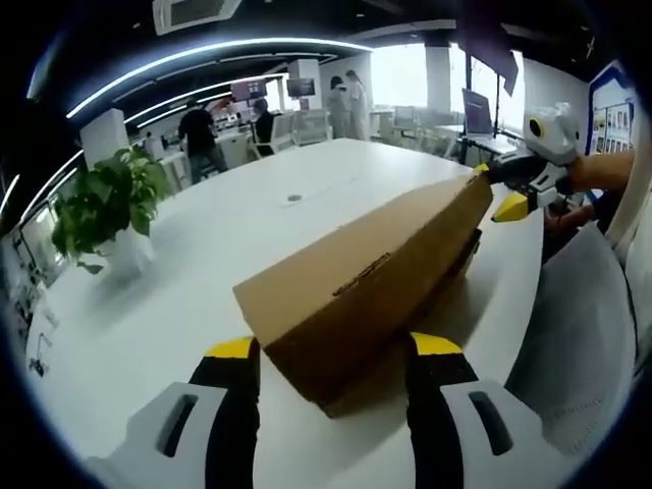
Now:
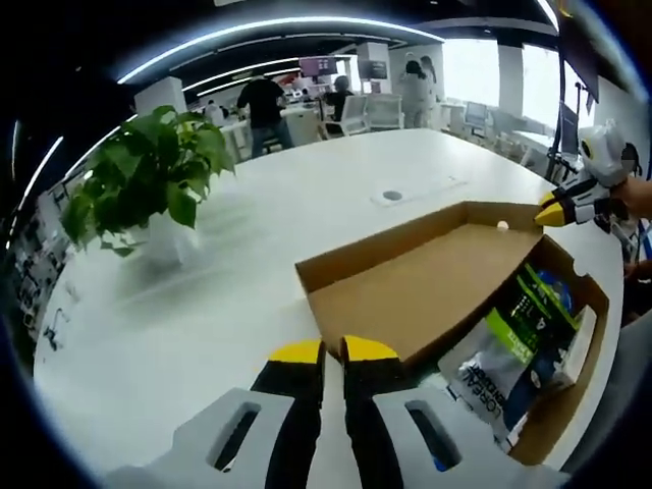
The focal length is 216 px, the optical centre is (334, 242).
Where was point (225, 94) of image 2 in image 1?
[164, 123]
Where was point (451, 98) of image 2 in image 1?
[380, 105]
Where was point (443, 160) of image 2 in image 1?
[348, 163]
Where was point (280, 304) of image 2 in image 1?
[210, 281]
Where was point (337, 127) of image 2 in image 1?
[268, 148]
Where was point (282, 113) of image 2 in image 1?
[216, 140]
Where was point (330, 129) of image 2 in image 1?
[262, 151]
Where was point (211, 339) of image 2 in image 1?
[166, 314]
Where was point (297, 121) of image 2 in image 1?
[231, 146]
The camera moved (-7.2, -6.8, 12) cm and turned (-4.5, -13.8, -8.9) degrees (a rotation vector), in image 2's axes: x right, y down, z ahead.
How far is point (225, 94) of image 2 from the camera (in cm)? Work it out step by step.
Match in image 1: (164, 123)
Lens distortion: too large to triangulate
Depth by eye ≈ 446.7 cm
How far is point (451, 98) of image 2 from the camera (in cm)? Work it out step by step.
Match in image 1: (380, 105)
Lens distortion: too large to triangulate
Depth by eye ≈ 371.7 cm
